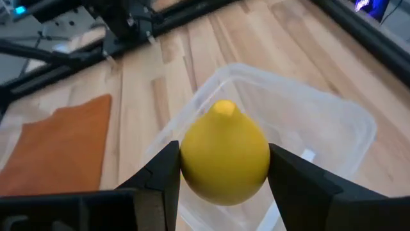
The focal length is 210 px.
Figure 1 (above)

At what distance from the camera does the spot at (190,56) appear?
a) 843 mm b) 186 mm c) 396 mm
c
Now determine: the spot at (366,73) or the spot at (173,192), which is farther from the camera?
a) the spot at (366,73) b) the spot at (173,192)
a
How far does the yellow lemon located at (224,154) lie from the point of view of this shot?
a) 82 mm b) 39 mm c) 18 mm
a
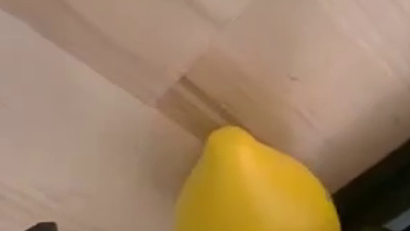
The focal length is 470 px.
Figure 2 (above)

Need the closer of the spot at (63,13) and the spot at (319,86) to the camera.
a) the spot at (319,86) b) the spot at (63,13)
b
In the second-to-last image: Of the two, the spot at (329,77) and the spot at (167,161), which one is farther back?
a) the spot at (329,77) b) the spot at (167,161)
a
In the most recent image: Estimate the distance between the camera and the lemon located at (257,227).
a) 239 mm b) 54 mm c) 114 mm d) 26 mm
c
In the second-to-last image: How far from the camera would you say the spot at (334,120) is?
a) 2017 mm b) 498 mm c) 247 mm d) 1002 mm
c
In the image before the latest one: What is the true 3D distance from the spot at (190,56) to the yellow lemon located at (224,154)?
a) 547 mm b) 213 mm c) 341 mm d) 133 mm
c
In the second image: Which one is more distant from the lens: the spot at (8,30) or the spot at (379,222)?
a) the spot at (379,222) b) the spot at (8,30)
a
